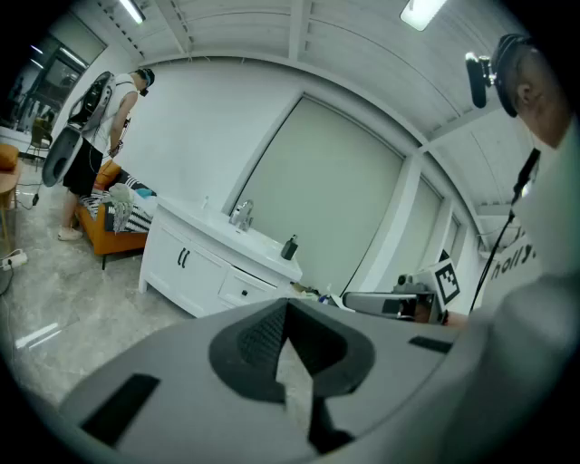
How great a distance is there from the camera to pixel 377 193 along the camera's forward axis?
1.423m

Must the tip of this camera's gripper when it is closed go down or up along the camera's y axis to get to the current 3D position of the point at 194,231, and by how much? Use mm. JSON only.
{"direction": "up", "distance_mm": 56}

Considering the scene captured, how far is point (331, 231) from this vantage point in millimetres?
1426

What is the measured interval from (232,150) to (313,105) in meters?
1.154

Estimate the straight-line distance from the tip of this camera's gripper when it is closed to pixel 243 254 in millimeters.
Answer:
636

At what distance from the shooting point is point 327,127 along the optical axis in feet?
4.377

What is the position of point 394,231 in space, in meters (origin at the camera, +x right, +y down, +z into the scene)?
(1.156, -0.005, 1.284)

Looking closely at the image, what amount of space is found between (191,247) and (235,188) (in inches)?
28.09

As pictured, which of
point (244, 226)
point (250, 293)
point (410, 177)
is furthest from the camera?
point (410, 177)

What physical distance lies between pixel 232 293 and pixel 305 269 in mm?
882

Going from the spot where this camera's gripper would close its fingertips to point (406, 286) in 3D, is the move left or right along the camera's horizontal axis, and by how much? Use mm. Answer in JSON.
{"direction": "right", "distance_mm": 184}

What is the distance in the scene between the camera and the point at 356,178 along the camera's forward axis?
1394 mm

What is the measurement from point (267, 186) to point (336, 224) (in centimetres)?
83.0

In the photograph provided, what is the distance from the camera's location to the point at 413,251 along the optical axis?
1.473m

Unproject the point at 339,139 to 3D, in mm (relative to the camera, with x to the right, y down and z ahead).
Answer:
(578, -1075, 1349)

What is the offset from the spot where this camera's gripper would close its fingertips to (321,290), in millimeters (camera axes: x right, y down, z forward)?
(360, 620, 1369)

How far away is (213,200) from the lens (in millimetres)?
1160

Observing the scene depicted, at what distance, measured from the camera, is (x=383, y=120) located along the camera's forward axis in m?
1.176

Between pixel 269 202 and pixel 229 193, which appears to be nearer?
pixel 229 193

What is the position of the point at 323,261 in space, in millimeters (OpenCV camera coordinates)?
(379, 323, 1450)

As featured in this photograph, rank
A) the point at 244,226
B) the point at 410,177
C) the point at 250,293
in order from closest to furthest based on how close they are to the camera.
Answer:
the point at 250,293 < the point at 244,226 < the point at 410,177

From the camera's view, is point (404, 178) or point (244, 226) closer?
point (244, 226)

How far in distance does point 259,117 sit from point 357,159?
1.159 metres

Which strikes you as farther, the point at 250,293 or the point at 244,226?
the point at 244,226

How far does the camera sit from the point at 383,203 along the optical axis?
1437 millimetres

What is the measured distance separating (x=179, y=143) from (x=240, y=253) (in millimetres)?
1484

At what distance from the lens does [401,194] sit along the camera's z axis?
1.280m
